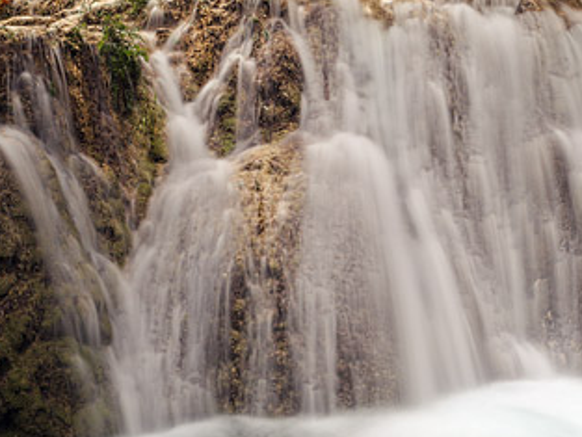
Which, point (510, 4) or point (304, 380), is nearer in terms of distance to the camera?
point (304, 380)

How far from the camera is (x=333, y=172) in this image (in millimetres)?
6221

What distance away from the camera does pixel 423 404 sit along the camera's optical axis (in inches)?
216

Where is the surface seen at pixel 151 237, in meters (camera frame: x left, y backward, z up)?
(1.13, -6.27, -0.17)

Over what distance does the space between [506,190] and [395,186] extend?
1051 millimetres

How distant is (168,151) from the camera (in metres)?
6.63

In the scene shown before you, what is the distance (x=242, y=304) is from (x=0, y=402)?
1787mm

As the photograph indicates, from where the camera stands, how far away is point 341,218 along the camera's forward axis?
6.02 metres

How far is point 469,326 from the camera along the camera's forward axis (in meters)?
5.81

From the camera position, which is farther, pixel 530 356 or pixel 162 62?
pixel 162 62

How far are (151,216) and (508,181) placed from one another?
3198 millimetres

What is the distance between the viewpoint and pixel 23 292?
221 inches

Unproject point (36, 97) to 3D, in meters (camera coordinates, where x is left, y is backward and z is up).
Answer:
(1.93, -6.06, 0.94)

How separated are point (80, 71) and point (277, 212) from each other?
6.53ft

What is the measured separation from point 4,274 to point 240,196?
181 cm

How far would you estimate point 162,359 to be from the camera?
586cm

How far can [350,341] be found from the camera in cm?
566

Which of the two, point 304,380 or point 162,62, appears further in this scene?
point 162,62

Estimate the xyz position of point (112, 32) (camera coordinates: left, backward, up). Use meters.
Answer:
(1.48, -6.57, 1.61)

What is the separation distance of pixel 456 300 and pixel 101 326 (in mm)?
2876

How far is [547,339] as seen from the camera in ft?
18.9
